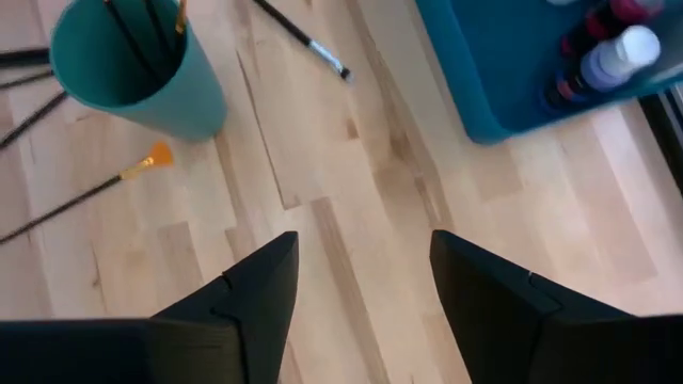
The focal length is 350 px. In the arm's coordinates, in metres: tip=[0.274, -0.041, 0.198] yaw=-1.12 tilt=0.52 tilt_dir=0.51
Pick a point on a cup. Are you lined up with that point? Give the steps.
Cup: at (172, 101)
Where the gripper would land: (360, 247)
Gap right in the picture ≈ -0.121 m
Gap up in the picture ≈ 0.091 m
Picture right, in the arm's axes = (cos(yaw), sin(yaw)) = (cos(-1.12), sin(-1.12)) = (0.436, -0.900)
Picture up, in the arm's axes = (-sin(yaw), cos(yaw)) = (0.900, 0.436)
Move = gap right × picture right + gap up × picture up = -0.121 × (0.436, -0.900) + 0.091 × (0.900, 0.436) = (0.029, 0.149) m
Target = tip + move = (0.274, -0.041) + (0.029, 0.149) = (0.303, 0.108) m
Distance to move = √(0.029² + 0.149²) = 0.152 m
Lined up (within 0.02 m)? 0.152 ≥ 0.02, so no
